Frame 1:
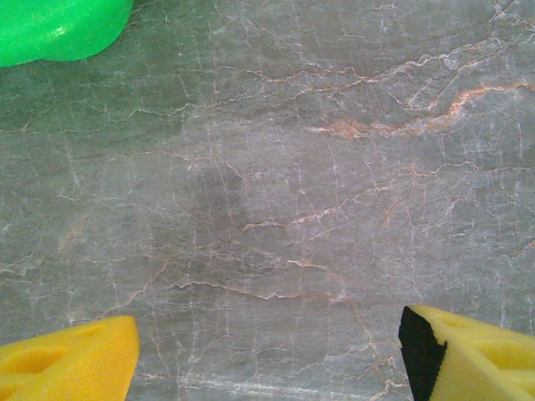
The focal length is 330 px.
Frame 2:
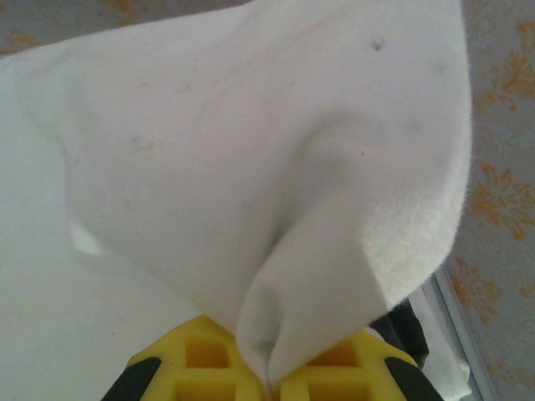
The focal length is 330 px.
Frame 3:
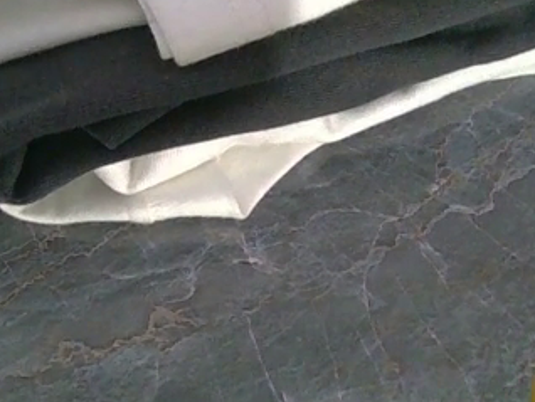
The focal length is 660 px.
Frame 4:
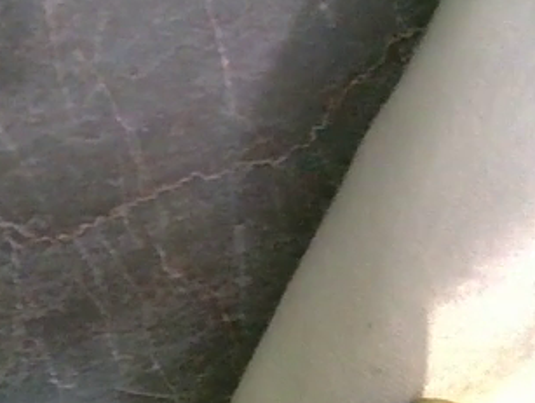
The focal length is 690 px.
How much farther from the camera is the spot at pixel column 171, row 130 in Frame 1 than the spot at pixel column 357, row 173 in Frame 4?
0.080 m.
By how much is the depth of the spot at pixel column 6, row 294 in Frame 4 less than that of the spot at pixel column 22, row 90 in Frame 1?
0.082 m.
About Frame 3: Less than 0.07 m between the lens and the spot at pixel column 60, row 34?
No.
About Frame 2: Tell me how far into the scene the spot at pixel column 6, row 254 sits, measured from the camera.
0.192 m.
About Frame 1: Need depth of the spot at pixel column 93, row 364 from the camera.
0.072 m.
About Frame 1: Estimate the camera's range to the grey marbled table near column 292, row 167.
0.192 m.
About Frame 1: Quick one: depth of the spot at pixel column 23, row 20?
0.084 m.
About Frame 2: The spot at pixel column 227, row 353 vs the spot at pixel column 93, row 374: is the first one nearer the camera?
Yes.
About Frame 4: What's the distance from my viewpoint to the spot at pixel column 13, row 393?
0.091 m.
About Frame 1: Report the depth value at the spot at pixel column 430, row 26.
0.202 m.
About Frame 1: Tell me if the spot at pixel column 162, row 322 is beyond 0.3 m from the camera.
No.
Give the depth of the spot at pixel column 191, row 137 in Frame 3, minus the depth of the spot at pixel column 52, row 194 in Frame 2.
-0.043 m.
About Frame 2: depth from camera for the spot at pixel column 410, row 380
0.056 m.
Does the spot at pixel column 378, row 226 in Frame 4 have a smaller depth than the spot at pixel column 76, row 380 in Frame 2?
Yes.
